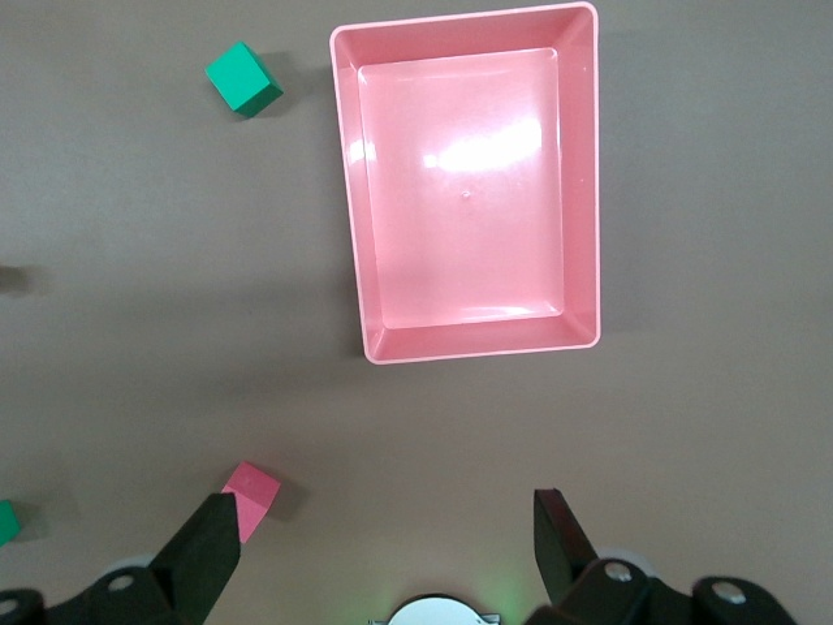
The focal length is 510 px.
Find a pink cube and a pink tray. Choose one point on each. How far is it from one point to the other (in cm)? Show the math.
Pink cube: at (255, 488), depth: about 63.2 cm
Pink tray: at (470, 111), depth: about 54.9 cm
Gap in the image plane: about 51.4 cm
Depth gap = 63.2 - 54.9 = 8.3 cm
Total distance = sqrt(gap in the image plane^2 + depth gap^2) = sqrt(51.4^2 + 8.3^2) = 52.1 cm
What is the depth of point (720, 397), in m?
0.619
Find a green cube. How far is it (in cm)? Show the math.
Location: (238, 74)
Opposite edges: (222, 97), (263, 65)
Size in pixels = sqrt((263 - 222)^2 + (97 - 65)^2) = 52 px
Real size: about 5.3 cm
Depth = focal length * real size / size in pixels = 510 * 5.3 / 52 = 52.0 cm
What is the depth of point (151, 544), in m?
0.693
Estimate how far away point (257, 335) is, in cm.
61.7
